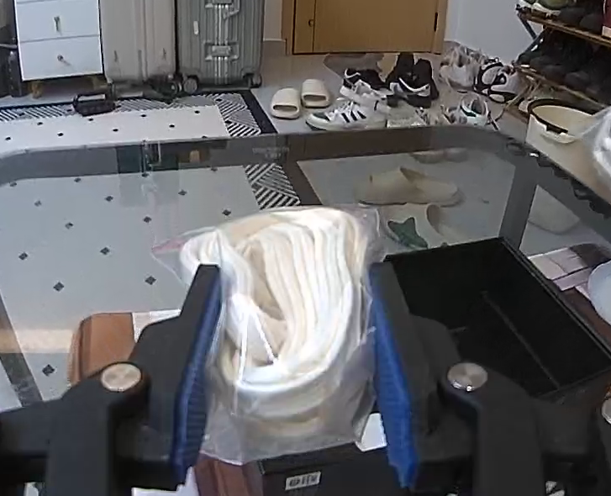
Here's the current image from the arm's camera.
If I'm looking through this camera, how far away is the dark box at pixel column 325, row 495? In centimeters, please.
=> It's 19 cm away.
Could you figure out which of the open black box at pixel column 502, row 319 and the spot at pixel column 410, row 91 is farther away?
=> I'd go with the spot at pixel column 410, row 91.
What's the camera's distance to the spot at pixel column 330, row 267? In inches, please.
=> Close to 5 in.
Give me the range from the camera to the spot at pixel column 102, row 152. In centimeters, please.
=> Estimated at 55 cm.
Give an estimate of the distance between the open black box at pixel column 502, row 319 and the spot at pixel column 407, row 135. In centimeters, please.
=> approx 39 cm
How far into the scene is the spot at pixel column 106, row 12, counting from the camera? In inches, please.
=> Its depth is about 67 in.
